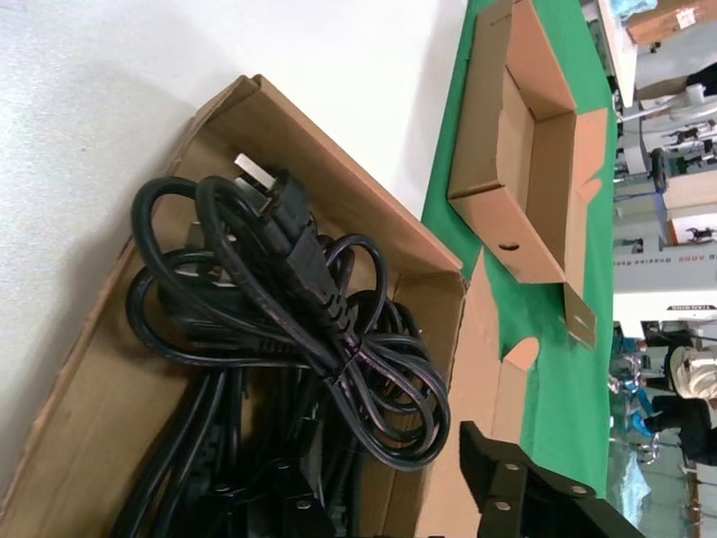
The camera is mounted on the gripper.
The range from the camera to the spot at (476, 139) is 0.384 m.
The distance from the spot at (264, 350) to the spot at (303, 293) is 0.040 m.
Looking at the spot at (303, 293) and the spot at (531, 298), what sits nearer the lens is the spot at (303, 293).
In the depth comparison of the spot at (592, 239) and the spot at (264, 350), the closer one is the spot at (264, 350).
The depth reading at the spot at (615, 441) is 3.488 m.
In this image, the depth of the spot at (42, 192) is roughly 0.170 m.
